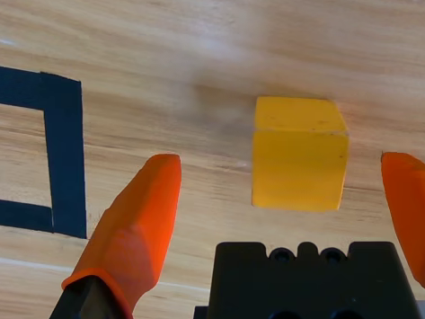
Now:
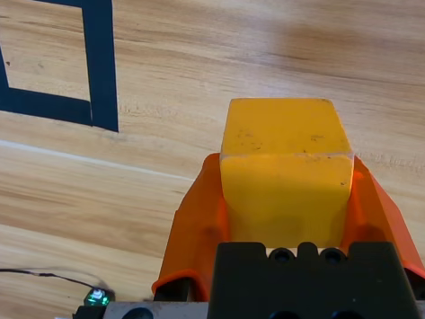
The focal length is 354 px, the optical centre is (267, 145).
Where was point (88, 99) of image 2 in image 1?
[49, 205]
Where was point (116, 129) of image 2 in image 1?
[84, 236]
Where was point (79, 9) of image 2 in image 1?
[40, 112]
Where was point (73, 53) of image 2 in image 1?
[31, 157]
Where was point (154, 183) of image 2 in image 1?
hidden
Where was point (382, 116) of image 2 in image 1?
[384, 223]
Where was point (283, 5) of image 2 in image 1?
hidden
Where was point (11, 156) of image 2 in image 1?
out of view
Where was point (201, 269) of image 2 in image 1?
on the gripper
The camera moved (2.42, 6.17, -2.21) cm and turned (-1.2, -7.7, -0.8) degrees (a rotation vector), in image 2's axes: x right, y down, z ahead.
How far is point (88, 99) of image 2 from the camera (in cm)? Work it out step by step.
In image 1: (49, 205)
Lens distortion: small
Without the rotation = (49, 205) rotated by (1.2, 7.7, 0.8) degrees = (110, 191)
Shift in y = 191 − 99 = 92 px
Pixels from centre = 191 − 145 = 46 px
Depth = (focal length × move down − pixels from centre × move ahead) ÷ shift = (354 × 6.17 − 46 × (-2.21)) ÷ 92 = (2184.18 − (-101.66)) ÷ 92 = 2285.84 ÷ 92 = 24.8 cm
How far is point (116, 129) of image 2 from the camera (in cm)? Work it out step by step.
In image 1: (84, 236)
Lens distortion: small
Without the rotation = (84, 236) rotated by (1.2, 7.7, 0.8) degrees = (140, 221)
Shift in y = 221 − 129 = 92 px
Pixels from centre = 221 − 145 = 76 px
Depth = (focal length × move down − pixels from centre × move ahead) ÷ shift = (354 × 6.17 − 76 × (-2.21)) ÷ 92 = (2184.18 − (-167.96)) ÷ 92 = 2352.14 ÷ 92 = 25.6 cm
